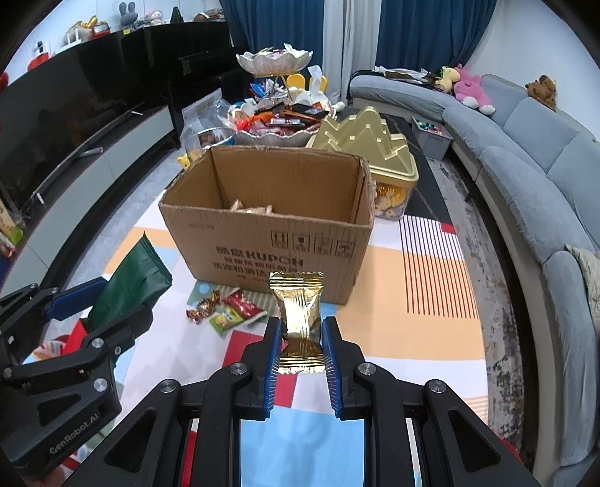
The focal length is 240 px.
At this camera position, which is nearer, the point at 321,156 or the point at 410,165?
the point at 321,156

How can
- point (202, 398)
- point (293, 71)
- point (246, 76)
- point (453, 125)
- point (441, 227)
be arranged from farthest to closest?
point (246, 76)
point (453, 125)
point (293, 71)
point (441, 227)
point (202, 398)

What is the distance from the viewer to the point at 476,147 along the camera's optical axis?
3.075 feet

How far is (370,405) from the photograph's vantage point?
0.202 feet

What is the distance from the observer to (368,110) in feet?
1.081

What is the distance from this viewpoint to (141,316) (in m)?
0.112

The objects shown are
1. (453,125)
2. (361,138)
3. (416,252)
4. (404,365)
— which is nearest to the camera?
(404,365)

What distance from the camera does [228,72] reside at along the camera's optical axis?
1597 millimetres

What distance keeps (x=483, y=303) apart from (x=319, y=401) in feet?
2.821

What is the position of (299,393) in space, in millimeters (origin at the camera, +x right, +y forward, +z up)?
(0, 238, -176)

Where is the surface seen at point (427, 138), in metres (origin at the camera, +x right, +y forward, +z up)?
(0.863, 1.340, 0.736)

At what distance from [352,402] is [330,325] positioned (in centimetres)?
4.6

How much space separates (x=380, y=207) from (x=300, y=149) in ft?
0.628

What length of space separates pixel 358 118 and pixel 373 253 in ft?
0.742

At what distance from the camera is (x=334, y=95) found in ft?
7.027

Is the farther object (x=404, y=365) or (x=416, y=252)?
(x=416, y=252)

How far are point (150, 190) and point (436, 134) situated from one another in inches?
74.17

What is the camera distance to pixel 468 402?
20.7 cm

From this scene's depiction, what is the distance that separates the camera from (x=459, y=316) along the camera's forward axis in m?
0.297

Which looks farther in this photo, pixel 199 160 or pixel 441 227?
pixel 441 227

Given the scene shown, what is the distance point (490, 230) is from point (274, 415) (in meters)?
1.339

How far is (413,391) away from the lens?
0.215ft

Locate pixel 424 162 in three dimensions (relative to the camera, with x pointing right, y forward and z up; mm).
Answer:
(368, 604, 247)
